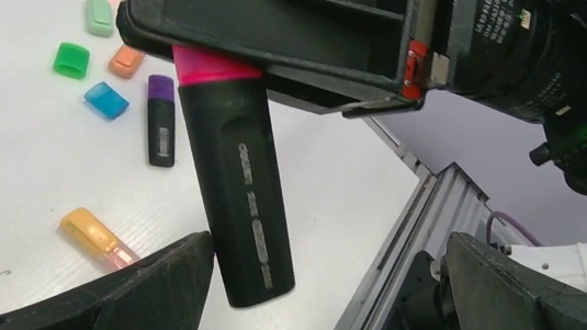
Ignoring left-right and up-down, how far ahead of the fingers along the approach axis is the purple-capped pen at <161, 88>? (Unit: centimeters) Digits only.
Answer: 28.4
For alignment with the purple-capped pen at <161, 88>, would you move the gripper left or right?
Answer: left
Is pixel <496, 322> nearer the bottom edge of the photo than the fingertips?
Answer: yes
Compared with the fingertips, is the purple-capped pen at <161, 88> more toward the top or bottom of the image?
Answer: top
